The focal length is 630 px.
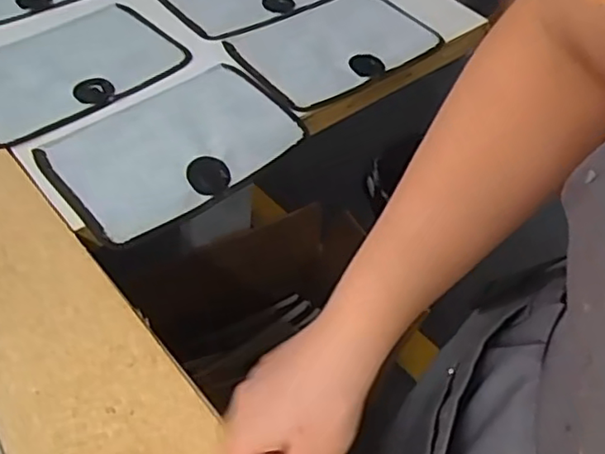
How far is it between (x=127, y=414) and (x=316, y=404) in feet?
0.487

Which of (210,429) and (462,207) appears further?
(210,429)

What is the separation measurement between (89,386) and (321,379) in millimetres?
176

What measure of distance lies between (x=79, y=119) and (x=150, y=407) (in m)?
0.286

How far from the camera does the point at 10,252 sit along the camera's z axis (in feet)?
1.585

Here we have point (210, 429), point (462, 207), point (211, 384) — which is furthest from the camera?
point (211, 384)

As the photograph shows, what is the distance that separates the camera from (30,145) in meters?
0.550

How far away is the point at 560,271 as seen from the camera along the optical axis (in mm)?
376

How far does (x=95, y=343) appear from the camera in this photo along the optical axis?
443 mm

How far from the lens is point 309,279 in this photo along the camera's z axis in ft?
3.993

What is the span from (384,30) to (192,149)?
0.290m

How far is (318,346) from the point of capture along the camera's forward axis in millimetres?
344

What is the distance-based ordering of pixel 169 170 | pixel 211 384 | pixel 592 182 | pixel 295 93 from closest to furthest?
1. pixel 592 182
2. pixel 169 170
3. pixel 295 93
4. pixel 211 384

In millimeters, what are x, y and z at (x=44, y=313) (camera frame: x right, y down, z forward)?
(-184, 62, 452)

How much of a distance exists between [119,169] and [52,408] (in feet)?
0.691

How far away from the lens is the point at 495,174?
0.310m

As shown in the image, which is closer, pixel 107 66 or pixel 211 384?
pixel 107 66

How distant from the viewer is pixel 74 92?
0.597 meters

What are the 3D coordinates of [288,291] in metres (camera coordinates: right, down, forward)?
(-0.026, 0.122, 1.209)

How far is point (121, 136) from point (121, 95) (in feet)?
0.203

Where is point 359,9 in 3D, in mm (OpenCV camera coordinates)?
(68, -257, 739)

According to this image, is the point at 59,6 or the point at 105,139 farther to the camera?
the point at 59,6

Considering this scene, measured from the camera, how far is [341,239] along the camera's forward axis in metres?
1.251
